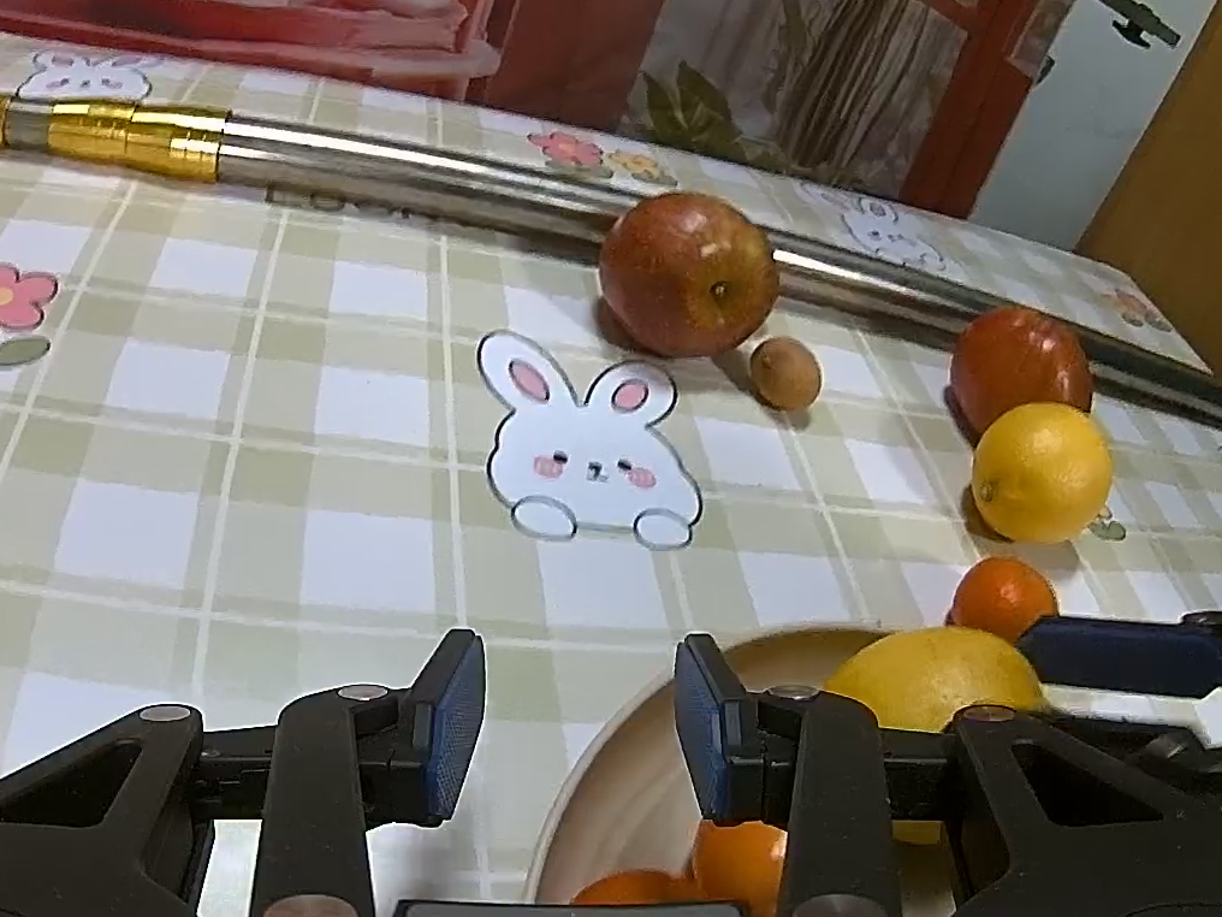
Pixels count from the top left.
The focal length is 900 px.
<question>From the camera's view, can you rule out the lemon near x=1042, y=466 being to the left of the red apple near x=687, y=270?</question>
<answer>yes</answer>
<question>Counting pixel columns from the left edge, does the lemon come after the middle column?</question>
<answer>yes</answer>
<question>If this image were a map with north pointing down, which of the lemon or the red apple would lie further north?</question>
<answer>the lemon</answer>
